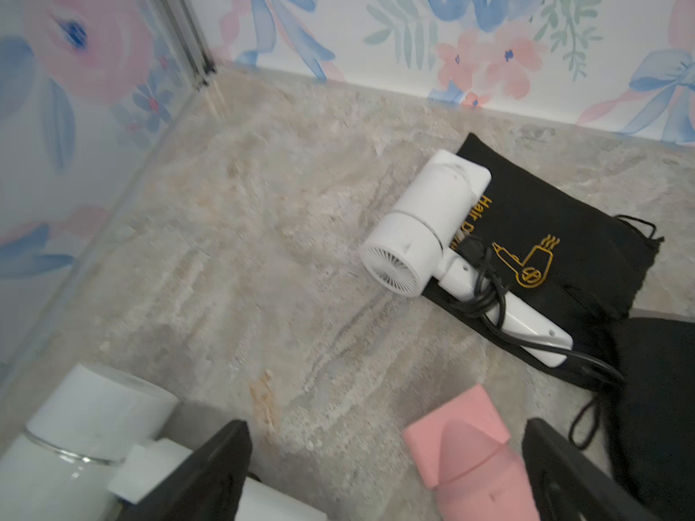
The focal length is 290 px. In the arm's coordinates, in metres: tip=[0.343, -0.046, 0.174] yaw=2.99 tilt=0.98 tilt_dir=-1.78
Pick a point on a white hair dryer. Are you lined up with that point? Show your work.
White hair dryer: at (406, 254)
Going straight down, the gripper lands at: (370, 435)
Gap right in the image ≈ 0.023 m
Gap up in the image ≈ 0.119 m
Image right, in the arm's axes = (cos(yaw), sin(yaw)) = (cos(2.99), sin(2.99)) = (-0.989, 0.151)
Image up, in the arm's axes = (-sin(yaw), cos(yaw)) = (-0.151, -0.989)
Move = gap right × image right + gap up × image up = 0.023 × (-0.989, 0.151) + 0.119 × (-0.151, -0.989) = (-0.041, -0.114) m
New position = tip + move = (0.343, -0.046) + (-0.041, -0.114) = (0.302, -0.160) m
Distance to move = √((-0.041)² + (-0.114)²) = 0.121 m
Lined up (within 0.02 m)? 0.121 ≥ 0.02, so no
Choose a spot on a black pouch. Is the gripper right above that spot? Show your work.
Black pouch: at (577, 257)
Going straight down, the gripper lands at: (370, 435)
Gap right in the image ≈ 0.216 m
Gap up in the image ≈ 0.154 m
Image right, in the arm's axes = (cos(yaw), sin(yaw)) = (cos(2.99), sin(2.99)) = (-0.989, 0.151)
Image up, in the arm's axes = (-sin(yaw), cos(yaw)) = (-0.151, -0.989)
Move = gap right × image right + gap up × image up = 0.216 × (-0.989, 0.151) + 0.154 × (-0.151, -0.989) = (-0.237, -0.120) m
New position = tip + move = (0.343, -0.046) + (-0.237, -0.120) = (0.106, -0.166) m
Distance to move = √((-0.237)² + (-0.120)²) = 0.266 m
Lined up (within 0.02 m)? 0.266 ≥ 0.02, so no
